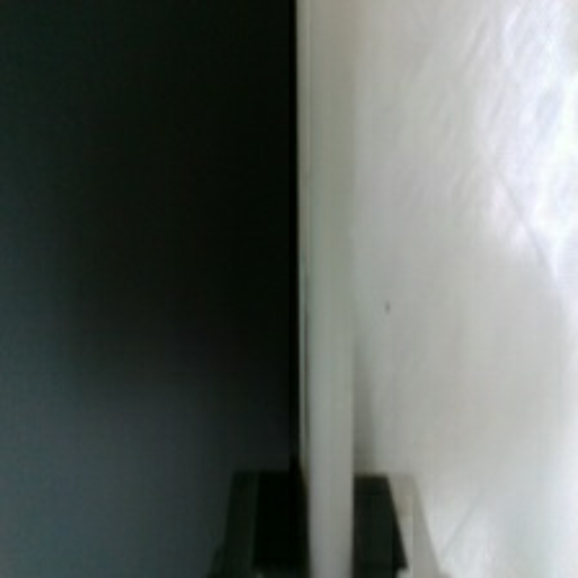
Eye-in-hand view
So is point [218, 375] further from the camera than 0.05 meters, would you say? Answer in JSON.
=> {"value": true}
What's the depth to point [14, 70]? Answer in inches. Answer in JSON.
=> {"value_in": 4.3}
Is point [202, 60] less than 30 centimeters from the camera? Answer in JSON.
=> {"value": true}
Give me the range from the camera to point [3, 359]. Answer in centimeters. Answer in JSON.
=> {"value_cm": 11.8}
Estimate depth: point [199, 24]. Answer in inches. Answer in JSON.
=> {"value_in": 4.3}
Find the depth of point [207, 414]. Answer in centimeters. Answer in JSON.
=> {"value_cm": 12.2}
